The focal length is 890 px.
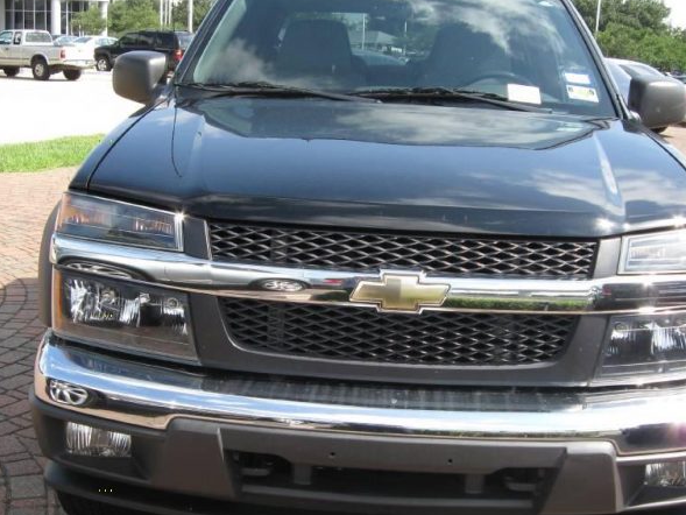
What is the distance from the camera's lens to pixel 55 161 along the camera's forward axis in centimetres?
1139

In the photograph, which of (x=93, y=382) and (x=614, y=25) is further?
(x=614, y=25)

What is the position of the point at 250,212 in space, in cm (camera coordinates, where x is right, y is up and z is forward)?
(-25, 12, 236)

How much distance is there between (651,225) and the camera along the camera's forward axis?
2448 millimetres

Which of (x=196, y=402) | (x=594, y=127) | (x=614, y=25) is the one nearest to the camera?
(x=196, y=402)

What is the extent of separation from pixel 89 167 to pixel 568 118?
70.2 inches

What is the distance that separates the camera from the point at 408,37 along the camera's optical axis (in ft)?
12.6

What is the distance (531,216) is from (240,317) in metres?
0.83

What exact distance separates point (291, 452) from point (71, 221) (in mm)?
928

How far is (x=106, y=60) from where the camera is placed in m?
39.0

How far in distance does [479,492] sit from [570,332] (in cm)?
49

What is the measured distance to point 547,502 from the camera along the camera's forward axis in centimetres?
230

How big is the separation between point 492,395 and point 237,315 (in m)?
0.72

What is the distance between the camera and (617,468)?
90.6 inches

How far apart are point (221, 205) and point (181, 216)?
119 millimetres

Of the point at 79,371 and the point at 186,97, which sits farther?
the point at 186,97

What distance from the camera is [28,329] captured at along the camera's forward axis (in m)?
5.15

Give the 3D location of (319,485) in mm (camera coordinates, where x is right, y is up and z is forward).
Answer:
(-62, -605, 2362)

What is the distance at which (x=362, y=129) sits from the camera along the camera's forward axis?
293 cm

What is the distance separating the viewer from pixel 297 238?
2.36 meters

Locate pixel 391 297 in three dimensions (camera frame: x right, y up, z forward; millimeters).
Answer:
(128, -105, 2320)

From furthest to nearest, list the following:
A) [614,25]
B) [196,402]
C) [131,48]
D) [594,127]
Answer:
[614,25], [131,48], [594,127], [196,402]
